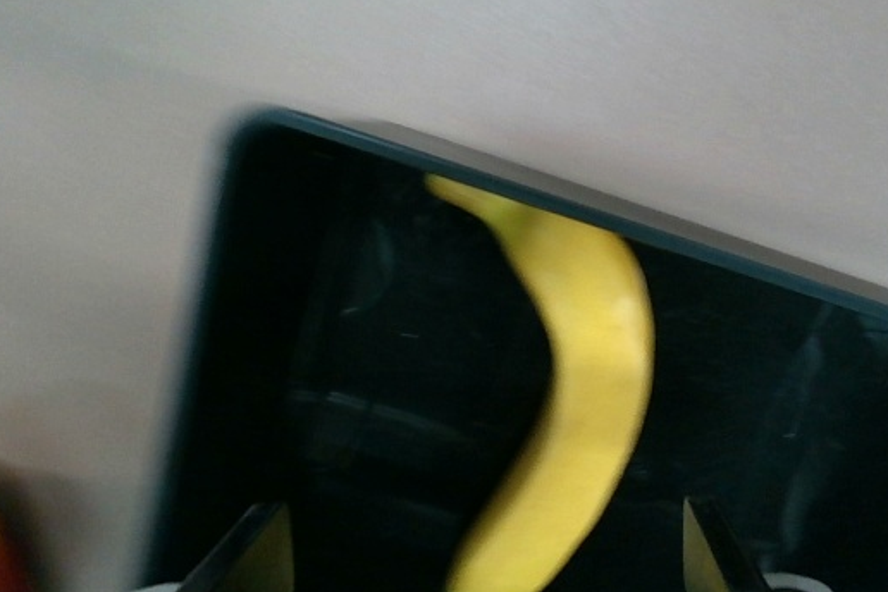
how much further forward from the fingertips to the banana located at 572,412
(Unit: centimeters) 8.2
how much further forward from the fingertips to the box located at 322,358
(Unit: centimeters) 11.0
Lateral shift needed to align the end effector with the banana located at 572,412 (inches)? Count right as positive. 1.0
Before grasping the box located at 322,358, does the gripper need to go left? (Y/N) Y
